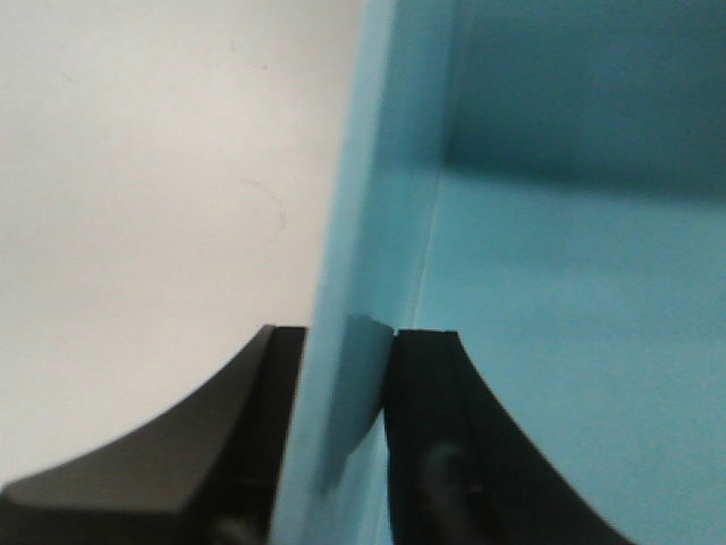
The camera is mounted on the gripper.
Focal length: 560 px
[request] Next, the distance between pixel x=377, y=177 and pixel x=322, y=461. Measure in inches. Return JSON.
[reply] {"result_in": 2.3}
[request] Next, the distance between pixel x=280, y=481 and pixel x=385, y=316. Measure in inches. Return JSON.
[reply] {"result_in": 2.5}
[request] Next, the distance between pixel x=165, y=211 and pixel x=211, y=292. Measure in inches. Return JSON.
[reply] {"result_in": 1.9}
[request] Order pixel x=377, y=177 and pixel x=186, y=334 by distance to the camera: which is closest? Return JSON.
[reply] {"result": "pixel x=377, y=177"}
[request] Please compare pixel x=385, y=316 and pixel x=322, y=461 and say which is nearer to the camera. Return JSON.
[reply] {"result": "pixel x=322, y=461"}
